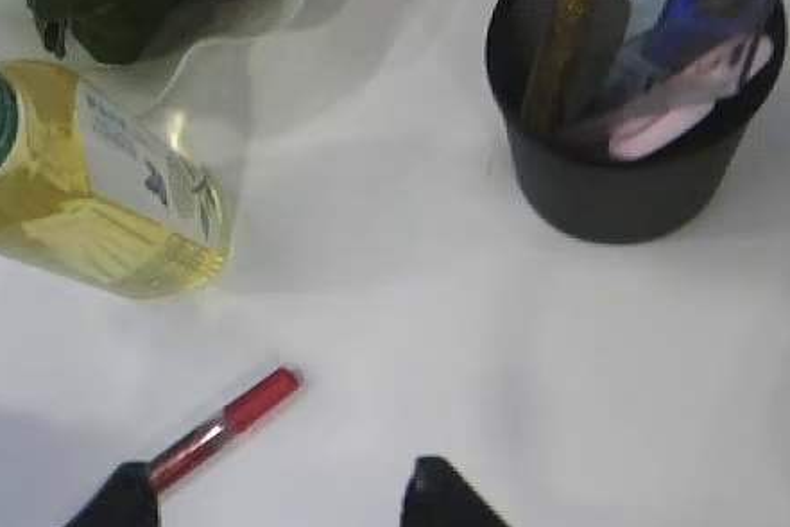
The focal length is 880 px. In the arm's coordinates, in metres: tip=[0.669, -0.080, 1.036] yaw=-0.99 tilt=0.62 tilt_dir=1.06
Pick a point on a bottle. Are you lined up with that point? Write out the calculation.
Bottle: at (11, 153)
Where the gripper would land if lowered vertically: (458, 428)
Offset right in the picture ≈ -0.121 m
Offset up in the picture ≈ 0.090 m
Picture right, in the arm's axes = (cos(yaw), sin(yaw)) = (cos(-0.99), sin(-0.99)) = (0.549, -0.836)
Picture up, in the arm's axes = (-sin(yaw), cos(yaw)) = (0.836, 0.549)
Move = offset right × picture right + offset up × picture up = -0.121 × (0.549, -0.836) + 0.090 × (0.836, 0.549) = (0.009, 0.151) m
New position = tip + move = (0.669, -0.080) + (0.009, 0.151) = (0.678, 0.071) m
Distance to move = √(0.009² + 0.151²) = 0.151 m
Lined up (within 0.02 m)? 0.151 ≥ 0.02, so no
